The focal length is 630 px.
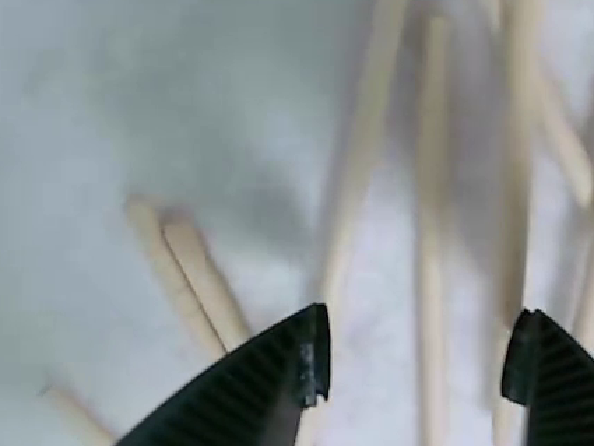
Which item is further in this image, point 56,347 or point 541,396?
point 56,347

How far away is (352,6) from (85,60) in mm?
51

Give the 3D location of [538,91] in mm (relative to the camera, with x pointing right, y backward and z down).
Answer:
(46, -116, -25)

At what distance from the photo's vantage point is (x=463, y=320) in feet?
0.45

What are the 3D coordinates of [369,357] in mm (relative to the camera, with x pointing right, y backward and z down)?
(17, -143, 31)

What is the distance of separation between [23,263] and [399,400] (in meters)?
0.09

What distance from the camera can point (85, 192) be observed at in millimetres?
135

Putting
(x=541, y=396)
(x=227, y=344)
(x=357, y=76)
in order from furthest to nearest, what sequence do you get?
(x=227, y=344) > (x=357, y=76) > (x=541, y=396)

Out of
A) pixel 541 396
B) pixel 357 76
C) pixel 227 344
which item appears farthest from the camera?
pixel 227 344

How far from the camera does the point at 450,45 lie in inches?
4.54

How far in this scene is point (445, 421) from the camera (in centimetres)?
14.7

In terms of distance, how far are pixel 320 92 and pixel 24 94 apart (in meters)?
0.06

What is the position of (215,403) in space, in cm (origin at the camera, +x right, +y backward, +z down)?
(-1.3, -10.3, 2.9)

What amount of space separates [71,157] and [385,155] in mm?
62

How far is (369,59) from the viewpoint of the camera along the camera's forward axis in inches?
4.64

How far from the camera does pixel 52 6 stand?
0.399ft

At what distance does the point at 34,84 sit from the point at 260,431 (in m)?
0.08

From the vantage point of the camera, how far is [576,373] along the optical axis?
9.9 centimetres

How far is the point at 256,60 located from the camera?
121 mm

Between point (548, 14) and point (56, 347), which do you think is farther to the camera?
point (56, 347)

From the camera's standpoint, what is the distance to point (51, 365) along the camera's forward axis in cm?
15.3

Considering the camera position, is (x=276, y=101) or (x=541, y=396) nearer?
(x=541, y=396)
